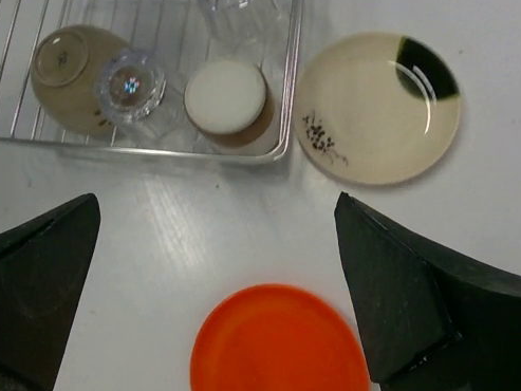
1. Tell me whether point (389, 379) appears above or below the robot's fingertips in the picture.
Point (389, 379) appears below the robot's fingertips in the picture.
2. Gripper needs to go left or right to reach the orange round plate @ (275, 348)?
From what I can see, right.
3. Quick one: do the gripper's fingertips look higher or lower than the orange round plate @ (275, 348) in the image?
The gripper's fingertips are higher in the image.
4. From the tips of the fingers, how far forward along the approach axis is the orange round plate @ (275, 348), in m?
Around 0.020 metres to go.
